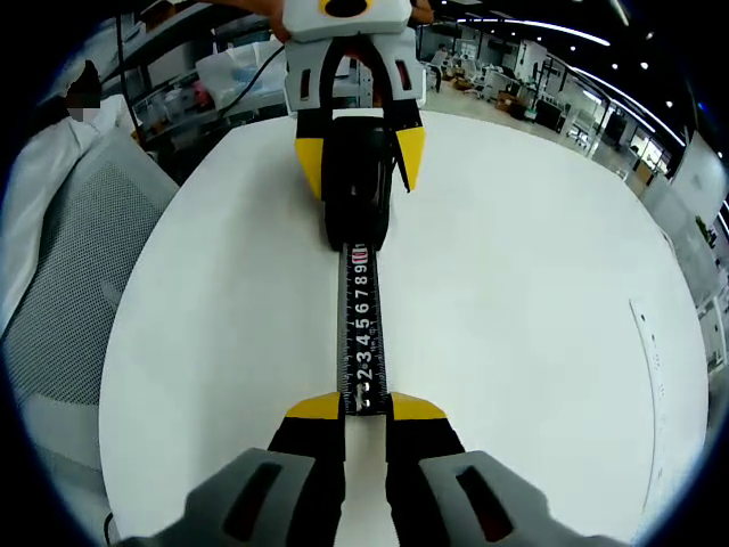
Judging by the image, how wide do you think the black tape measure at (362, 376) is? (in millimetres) 23 millimetres
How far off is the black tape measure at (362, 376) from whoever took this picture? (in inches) 4.7 inches
